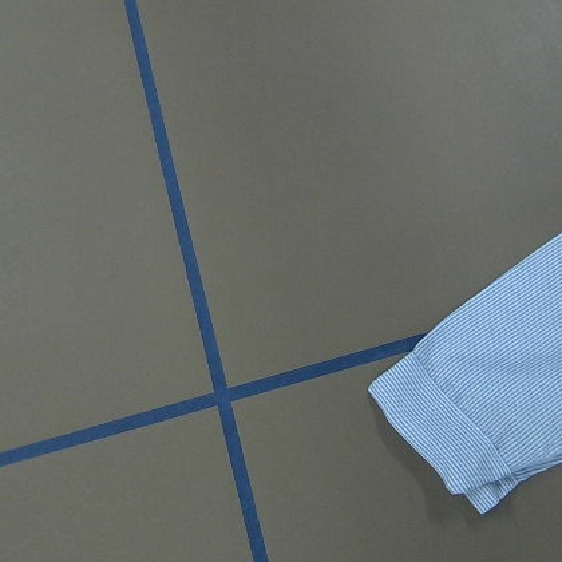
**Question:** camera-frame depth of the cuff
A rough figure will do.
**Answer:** That's 435 mm.

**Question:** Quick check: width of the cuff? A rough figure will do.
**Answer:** That'd be about 42 mm.

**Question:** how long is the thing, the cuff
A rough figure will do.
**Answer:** I'd guess 114 mm.

